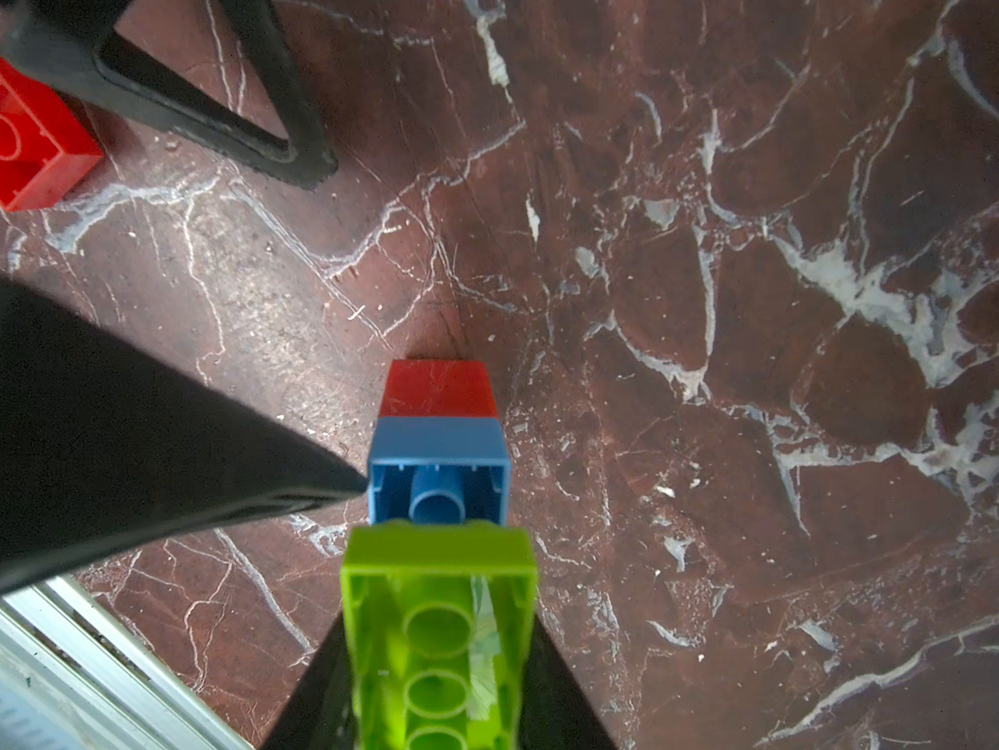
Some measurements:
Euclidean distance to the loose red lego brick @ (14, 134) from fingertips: 7.6 in
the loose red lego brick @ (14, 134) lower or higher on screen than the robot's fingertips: higher
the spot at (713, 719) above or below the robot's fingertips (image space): below
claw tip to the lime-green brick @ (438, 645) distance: 0.7 in
